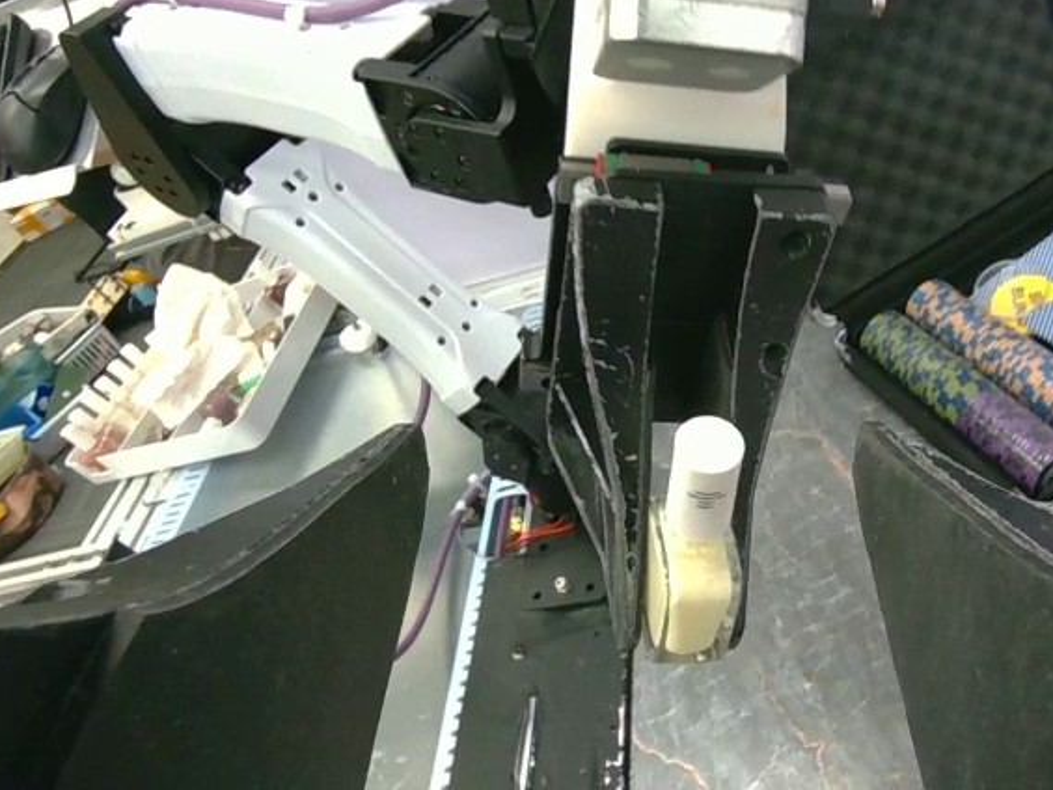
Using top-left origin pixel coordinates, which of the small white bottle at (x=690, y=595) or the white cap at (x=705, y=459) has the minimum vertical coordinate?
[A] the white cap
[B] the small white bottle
[A]
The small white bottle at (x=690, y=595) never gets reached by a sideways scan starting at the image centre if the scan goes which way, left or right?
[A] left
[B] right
[A]
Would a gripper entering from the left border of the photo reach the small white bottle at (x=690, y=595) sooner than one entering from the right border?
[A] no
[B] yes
[A]
